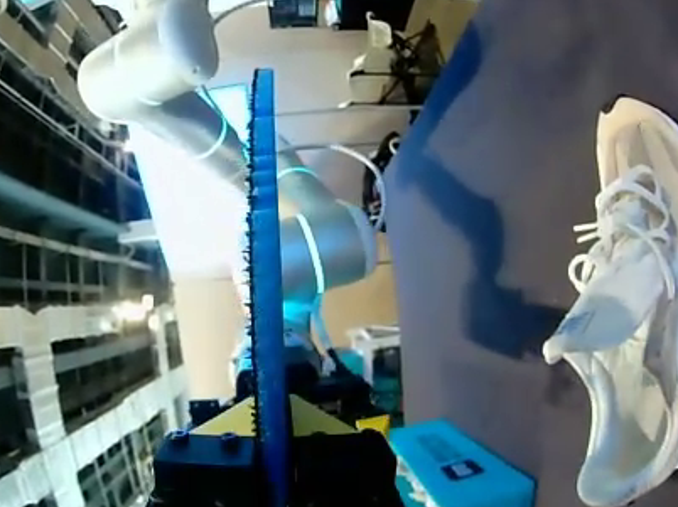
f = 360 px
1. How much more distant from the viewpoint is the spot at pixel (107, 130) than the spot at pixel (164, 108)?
approximately 17.0 feet
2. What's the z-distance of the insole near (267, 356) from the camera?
approximately 0.3 feet
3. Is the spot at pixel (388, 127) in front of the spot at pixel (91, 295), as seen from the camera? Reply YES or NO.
YES
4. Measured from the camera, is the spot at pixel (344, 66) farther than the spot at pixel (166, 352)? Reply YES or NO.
NO
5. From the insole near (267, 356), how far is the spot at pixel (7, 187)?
approximately 18.1 feet
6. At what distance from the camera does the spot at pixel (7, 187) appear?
approximately 10.6 feet
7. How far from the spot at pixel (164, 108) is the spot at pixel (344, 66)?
approximately 7.2 feet
